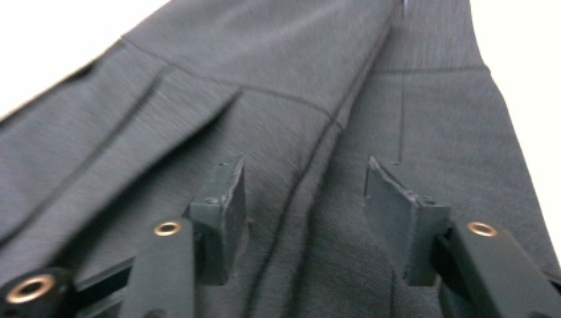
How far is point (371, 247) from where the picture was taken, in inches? 4.8 inches
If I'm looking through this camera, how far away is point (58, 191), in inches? 5.2 inches
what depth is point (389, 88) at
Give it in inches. 6.6 inches
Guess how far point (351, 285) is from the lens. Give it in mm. 116 millimeters
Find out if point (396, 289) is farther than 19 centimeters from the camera no
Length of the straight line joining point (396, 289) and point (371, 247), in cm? 1.8 centimeters
